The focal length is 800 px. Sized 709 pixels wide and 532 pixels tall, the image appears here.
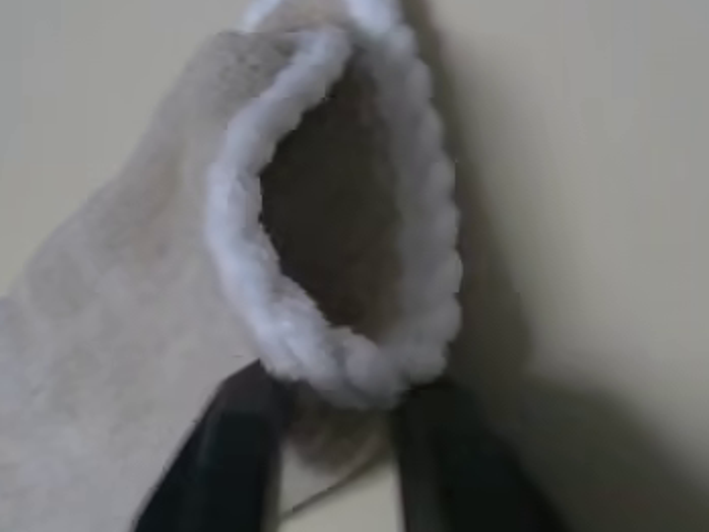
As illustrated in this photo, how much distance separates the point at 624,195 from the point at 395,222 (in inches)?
1.43

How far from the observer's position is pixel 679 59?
118mm

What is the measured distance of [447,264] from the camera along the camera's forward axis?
13.2 centimetres

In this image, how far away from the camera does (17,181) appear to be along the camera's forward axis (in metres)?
0.372

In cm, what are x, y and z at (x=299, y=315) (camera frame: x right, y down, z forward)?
(-0.8, 0.8, 12.2)

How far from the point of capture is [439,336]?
12.6 cm

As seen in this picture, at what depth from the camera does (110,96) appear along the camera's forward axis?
290 millimetres

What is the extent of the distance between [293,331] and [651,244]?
5.2 cm

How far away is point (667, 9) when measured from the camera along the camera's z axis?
0.121 m

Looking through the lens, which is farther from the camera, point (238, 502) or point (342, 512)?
point (342, 512)

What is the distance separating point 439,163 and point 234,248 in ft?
0.122

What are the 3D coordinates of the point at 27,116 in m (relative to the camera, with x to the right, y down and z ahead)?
(-0.156, -0.072, 0.372)

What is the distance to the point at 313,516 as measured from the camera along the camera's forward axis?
15.6cm

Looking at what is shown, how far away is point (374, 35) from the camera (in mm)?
152

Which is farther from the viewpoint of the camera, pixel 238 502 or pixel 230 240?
pixel 230 240

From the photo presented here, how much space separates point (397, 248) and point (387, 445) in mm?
33

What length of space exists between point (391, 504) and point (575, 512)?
0.032m

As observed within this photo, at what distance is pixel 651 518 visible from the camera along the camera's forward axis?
0.110 m

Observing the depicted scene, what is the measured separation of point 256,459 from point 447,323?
1.66 inches

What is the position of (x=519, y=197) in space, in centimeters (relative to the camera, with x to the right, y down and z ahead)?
(2.6, -1.1, 13.5)
